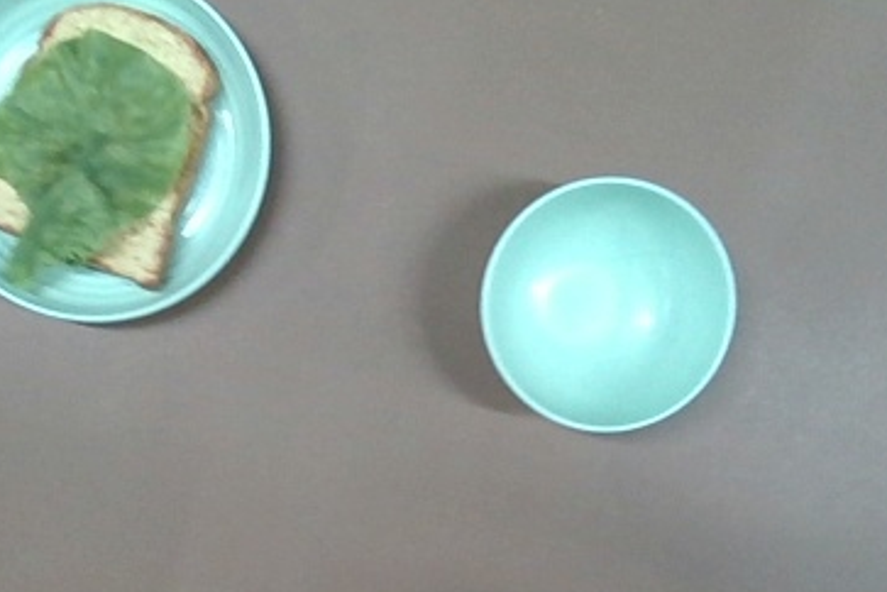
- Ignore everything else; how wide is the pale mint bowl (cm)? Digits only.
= 13.7
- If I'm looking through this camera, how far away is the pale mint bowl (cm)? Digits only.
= 55.0
